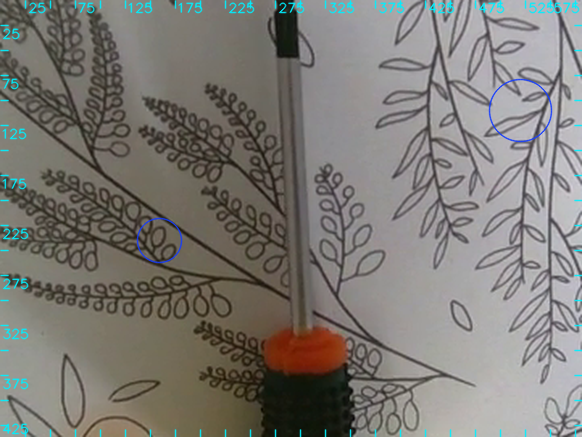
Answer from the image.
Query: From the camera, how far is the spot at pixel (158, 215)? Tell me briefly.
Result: Approximately 0.084m.
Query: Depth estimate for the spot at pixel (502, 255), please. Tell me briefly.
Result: Looks like 0.095m.
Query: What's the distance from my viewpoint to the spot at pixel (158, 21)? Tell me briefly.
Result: Maybe 0.081m.
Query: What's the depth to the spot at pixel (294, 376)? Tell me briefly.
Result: 0.082m.
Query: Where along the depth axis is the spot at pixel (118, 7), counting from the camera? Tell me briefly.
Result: The spot at pixel (118, 7) sits about 0.080m away.
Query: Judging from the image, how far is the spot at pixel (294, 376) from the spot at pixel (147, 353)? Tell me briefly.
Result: Somewhere around 0.021m.
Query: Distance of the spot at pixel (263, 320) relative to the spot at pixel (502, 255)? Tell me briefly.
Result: Best guess: 0.038m.
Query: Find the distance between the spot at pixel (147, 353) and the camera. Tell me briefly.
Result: Approximately 0.086m.
